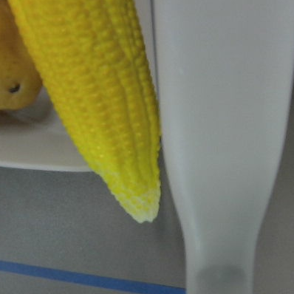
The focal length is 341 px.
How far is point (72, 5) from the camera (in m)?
0.111
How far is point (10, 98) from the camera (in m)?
0.162
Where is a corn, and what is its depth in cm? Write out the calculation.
Pixel: (88, 87)
Edges: (52, 101), (144, 48)
Apparent size = sqrt((144 - 52)^2 + (101 - 48)^2) = 106 px
Physical size ≈ 4.1 cm
Distance = focal length * physical size / apparent size = 341 * 4.1 / 106 = 13.2 cm
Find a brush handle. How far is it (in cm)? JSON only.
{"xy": [228, 117], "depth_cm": 9.6}
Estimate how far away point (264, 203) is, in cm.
10.5
